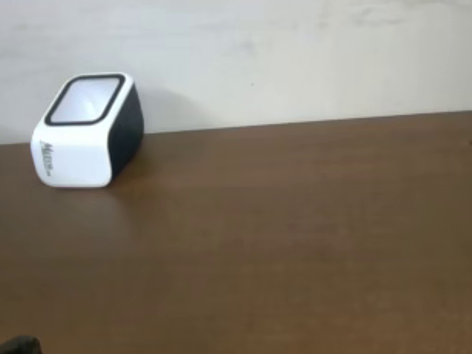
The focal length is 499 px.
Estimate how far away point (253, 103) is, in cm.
62.4
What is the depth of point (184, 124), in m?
0.644
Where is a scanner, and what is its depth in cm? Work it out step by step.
Pixel: (86, 132)
Edges: (34, 129), (143, 129)
Size in pixels = 143 - 34 = 109 px
Physical size ≈ 11.7 cm
Depth = focal length × physical size / size in pixels = 499 × 11.7 / 109 = 53.6 cm
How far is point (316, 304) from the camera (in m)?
0.347
